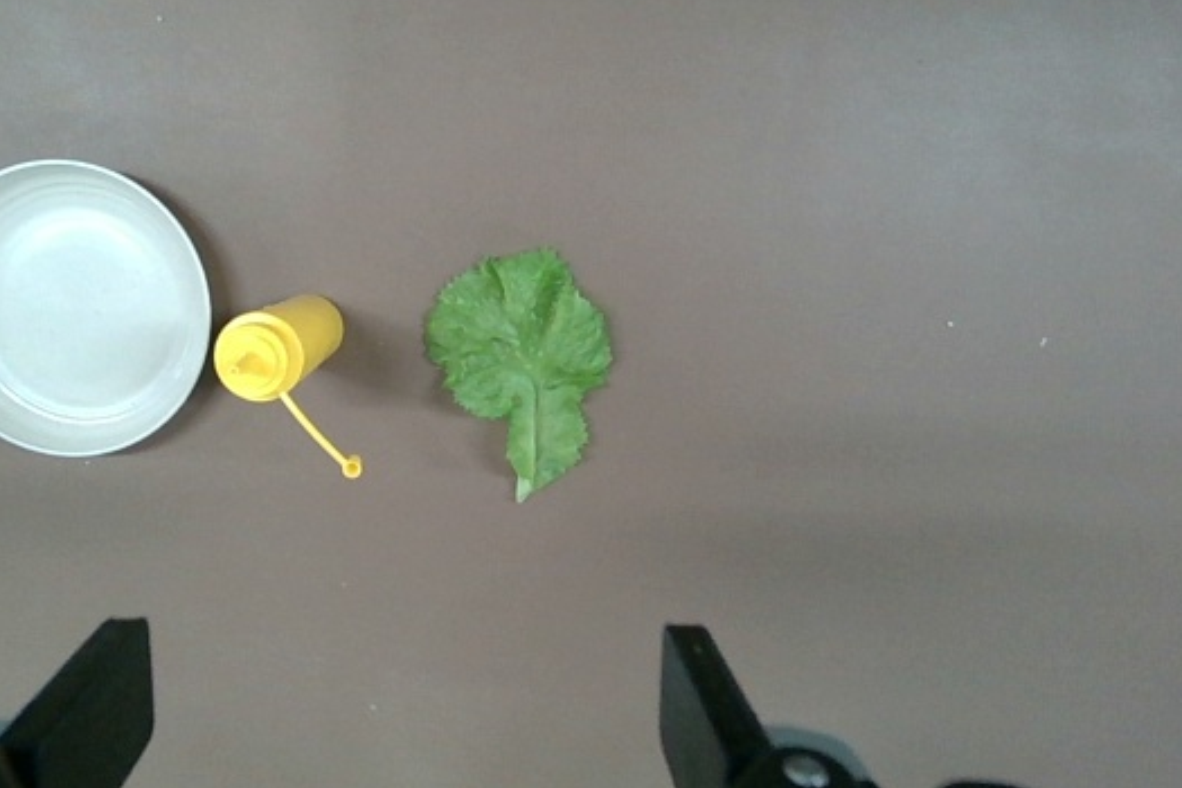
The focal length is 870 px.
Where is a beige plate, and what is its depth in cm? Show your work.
Location: (64, 307)
Opposite edges: (64, 160), (64, 455)
Size in the image = 455 − 160 = 295 px
Physical size ≈ 20.0 cm
Depth = focal length × physical size ÷ size in the image = 870 × 20.0 ÷ 295 = 59.0 cm
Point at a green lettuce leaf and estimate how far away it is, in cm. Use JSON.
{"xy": [523, 345], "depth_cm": 58.0}
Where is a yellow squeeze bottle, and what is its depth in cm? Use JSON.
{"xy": [280, 345], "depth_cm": 44.8}
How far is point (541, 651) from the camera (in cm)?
62.4
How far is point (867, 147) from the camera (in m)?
0.571
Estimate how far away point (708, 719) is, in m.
0.118
